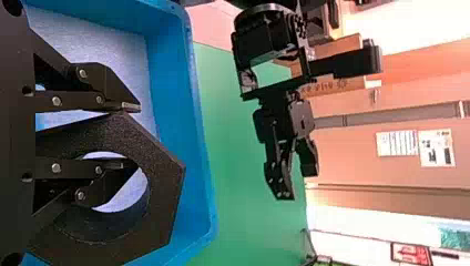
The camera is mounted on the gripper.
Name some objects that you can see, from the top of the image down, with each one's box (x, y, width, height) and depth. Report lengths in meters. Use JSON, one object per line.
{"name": "blue plastic bin", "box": [23, 0, 194, 265], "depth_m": 0.383}
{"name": "cardboard box", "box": [275, 33, 96, 65], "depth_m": 2.656}

